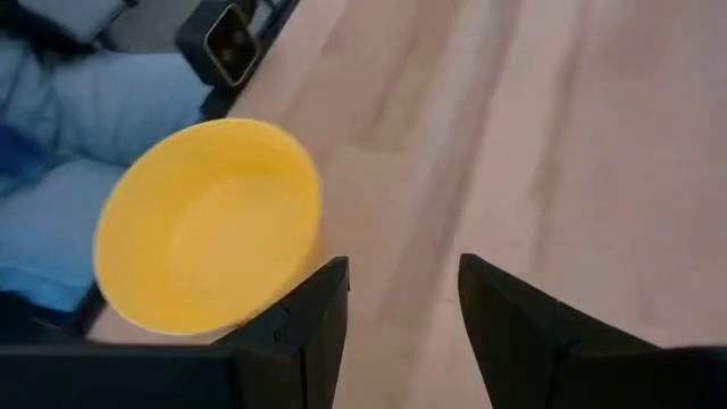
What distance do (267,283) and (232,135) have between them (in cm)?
8.8

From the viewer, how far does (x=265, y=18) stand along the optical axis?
1.037ft

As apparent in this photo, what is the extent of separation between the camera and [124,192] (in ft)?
0.646

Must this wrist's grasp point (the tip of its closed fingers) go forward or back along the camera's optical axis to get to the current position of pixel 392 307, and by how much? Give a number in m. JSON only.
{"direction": "forward", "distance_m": 0.091}

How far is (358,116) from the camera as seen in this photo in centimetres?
26.1

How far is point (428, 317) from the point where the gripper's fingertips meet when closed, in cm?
9.7

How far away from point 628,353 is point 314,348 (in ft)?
0.151

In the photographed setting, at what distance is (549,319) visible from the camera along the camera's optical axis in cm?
6.7

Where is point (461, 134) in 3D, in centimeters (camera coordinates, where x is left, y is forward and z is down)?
(-6.3, 24.2, -4.8)

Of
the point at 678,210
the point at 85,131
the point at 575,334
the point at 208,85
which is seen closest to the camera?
the point at 575,334

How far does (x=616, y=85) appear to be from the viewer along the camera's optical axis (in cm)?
24.3

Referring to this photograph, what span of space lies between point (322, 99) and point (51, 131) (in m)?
0.465

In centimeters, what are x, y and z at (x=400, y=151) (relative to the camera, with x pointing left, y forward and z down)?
(-2.3, 24.3, -3.7)

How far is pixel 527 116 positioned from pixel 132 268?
25.1cm

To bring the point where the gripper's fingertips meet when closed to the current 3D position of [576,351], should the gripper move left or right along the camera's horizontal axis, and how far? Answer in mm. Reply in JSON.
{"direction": "right", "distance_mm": 22}

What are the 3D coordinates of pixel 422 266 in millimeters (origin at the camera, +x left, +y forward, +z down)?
(-32, 208, 33)

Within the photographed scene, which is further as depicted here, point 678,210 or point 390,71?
point 390,71

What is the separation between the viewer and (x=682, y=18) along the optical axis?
260mm

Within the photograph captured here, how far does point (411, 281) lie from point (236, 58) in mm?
201

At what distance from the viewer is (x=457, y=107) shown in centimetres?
25.3

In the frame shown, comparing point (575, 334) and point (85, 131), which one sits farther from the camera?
point (85, 131)

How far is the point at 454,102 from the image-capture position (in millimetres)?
254

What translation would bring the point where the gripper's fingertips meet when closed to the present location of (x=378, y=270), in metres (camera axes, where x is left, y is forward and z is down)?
(0.003, 0.101, 0.017)

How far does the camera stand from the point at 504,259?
0.666ft

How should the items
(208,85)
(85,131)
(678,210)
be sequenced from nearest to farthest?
(678,210) < (208,85) < (85,131)

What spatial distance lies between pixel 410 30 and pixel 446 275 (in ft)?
0.652

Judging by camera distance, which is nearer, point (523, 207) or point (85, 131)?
point (523, 207)
